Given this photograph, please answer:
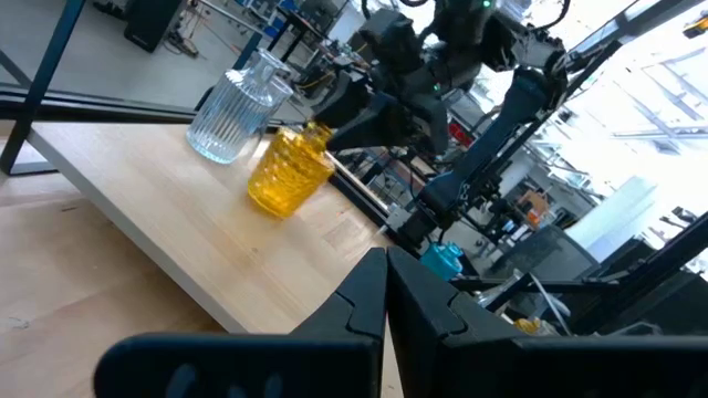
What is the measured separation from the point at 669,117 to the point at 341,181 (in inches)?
157.82

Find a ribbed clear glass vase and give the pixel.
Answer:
(230, 102)

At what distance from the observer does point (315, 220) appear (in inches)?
22.80

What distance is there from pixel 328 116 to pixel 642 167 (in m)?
4.260

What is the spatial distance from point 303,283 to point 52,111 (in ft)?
0.954

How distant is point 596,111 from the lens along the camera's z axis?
3.606 m

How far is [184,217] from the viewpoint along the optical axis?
293 mm

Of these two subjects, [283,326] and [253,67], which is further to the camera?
[253,67]

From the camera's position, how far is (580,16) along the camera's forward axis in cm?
307.3

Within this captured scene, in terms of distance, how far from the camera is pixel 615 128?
3.574 metres

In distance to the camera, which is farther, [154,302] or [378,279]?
[154,302]

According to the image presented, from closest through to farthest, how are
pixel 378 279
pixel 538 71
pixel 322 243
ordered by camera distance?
pixel 378 279
pixel 322 243
pixel 538 71

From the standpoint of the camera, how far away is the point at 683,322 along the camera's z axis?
10.854 ft

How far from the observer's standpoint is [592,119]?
143.34 inches

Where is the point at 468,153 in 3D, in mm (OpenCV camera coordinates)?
(218, -95, 693)

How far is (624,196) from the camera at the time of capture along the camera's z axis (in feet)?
11.502

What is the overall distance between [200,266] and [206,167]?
0.146 m

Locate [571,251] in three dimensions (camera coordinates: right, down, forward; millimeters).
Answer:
(1636, 377, 2701)
